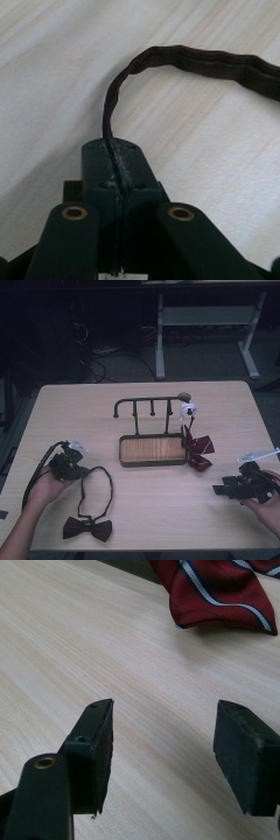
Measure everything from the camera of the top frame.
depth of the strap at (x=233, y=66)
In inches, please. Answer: approximately 5.2 in
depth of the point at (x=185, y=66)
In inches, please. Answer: approximately 5.0 in
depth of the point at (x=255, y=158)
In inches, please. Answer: approximately 5.0 in
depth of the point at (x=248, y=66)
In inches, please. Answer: approximately 5.2 in
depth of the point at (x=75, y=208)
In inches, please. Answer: approximately 2.8 in
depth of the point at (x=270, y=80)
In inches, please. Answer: approximately 5.3 in
